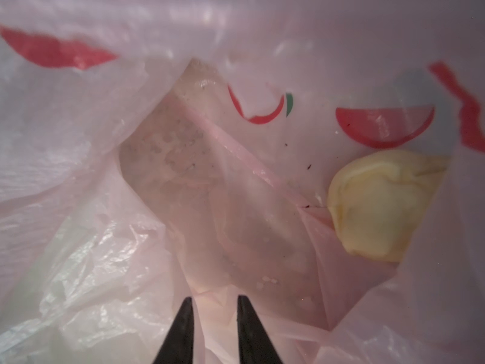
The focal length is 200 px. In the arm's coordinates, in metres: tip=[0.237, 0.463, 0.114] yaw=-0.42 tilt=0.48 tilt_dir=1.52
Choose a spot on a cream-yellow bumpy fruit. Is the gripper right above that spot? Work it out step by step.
Cream-yellow bumpy fruit: pixel (383, 204)
Spot straight below the gripper: (229, 247)
Offset right in the image ~ 0.099 m
Offset up in the image ~ 0.041 m
Image right, in the arm's axes = (cos(yaw), sin(yaw)) = (cos(-0.42), sin(-0.42)) = (0.913, -0.408)
Image up, in the arm's axes = (-sin(yaw), cos(yaw)) = (0.408, 0.913)
Move = offset right * image right + offset up * image up = 0.099 * (0.913, -0.408) + 0.041 * (0.408, 0.913) = (0.107, -0.003) m
Goal = tip + move = (0.237, 0.463) + (0.107, -0.003) = (0.344, 0.460) m
Distance to move = sqrt(0.107**2 + (-0.003)**2) = 0.107 m
Lined up (within 0.02 m)? 0.107 >= 0.02, so no
